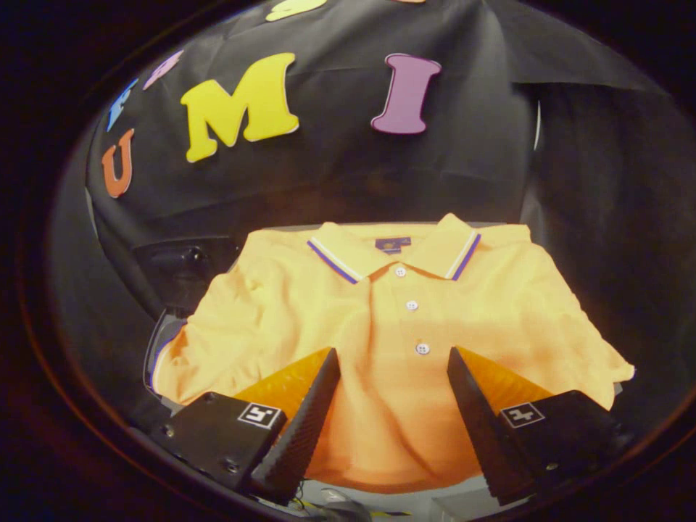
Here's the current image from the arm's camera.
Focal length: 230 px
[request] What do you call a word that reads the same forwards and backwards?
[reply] A word that reads the same in both directions is called a palindrome.
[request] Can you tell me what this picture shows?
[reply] A yellow-orange polo shirt is laid out in front of an open two-jawed gripper, with colorful letters on a black fabric backdrop behind it.
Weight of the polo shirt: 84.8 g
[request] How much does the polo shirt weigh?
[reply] 84.8 g
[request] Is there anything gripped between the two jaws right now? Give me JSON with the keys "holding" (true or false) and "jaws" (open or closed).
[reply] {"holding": false, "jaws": "open"}
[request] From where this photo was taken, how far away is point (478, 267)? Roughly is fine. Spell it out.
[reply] seven inches
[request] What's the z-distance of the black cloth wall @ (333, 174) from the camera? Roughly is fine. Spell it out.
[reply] twenty-three inches
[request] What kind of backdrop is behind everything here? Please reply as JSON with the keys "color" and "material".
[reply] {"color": "black", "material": "fabric"}
